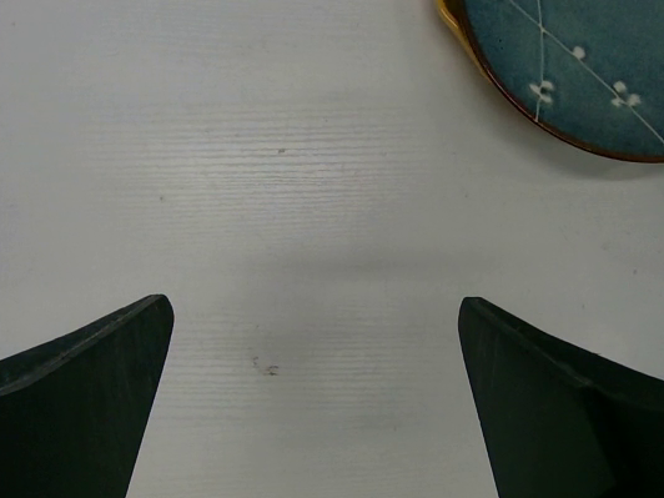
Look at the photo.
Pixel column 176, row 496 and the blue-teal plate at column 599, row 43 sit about 35.9 centimeters from each other.
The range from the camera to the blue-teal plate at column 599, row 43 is 26.9 centimeters.
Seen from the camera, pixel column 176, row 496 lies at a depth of 29.0 centimeters.
